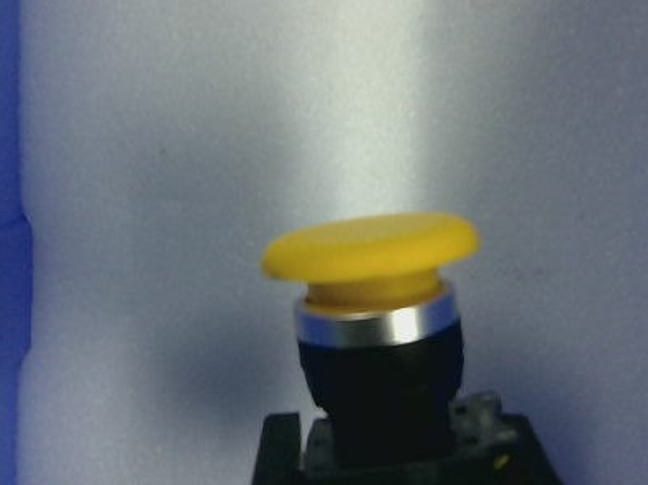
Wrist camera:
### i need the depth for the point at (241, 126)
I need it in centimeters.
It's 18.3cm away.

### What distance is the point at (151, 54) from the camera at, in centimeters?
Around 18.0cm.

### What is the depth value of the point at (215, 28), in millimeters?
179mm from the camera.

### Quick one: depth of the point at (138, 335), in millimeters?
190mm.

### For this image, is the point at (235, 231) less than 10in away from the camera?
yes

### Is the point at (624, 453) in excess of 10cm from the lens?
yes

